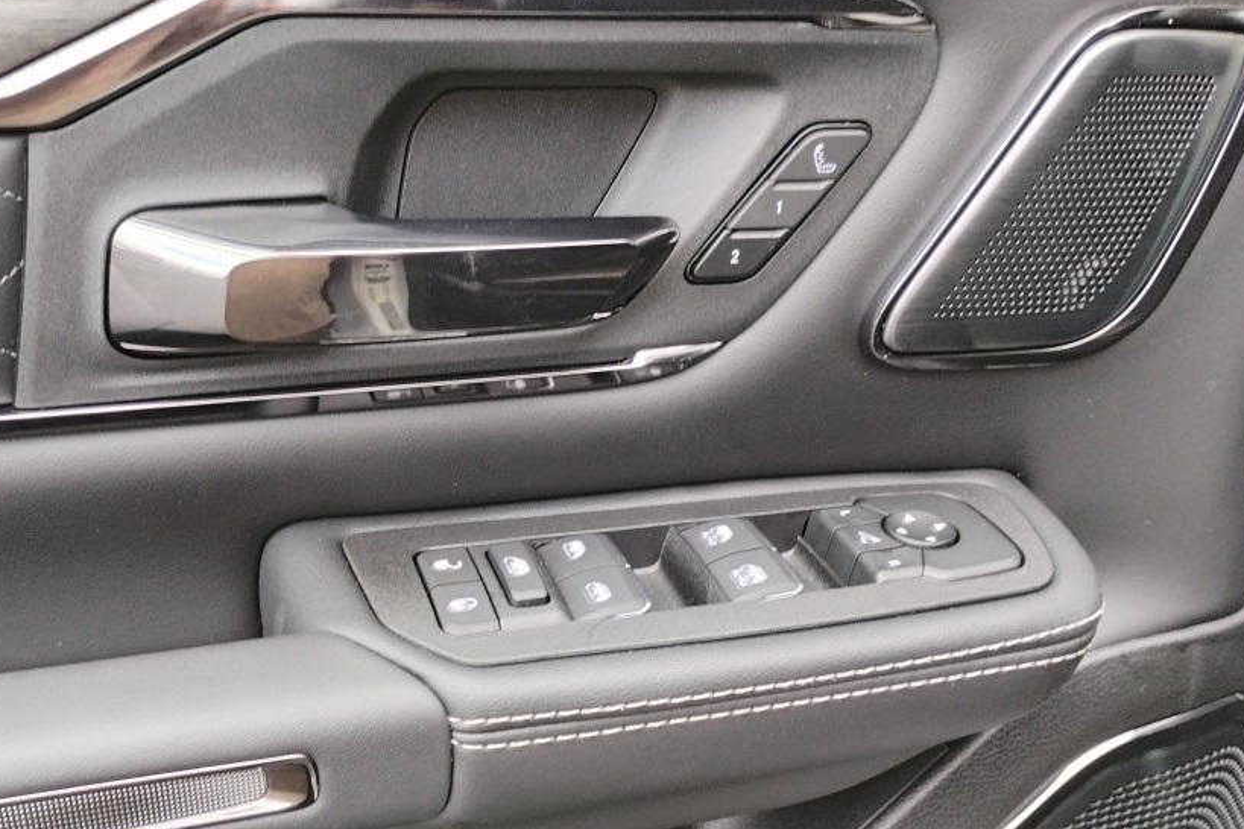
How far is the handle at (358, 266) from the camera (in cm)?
35.8
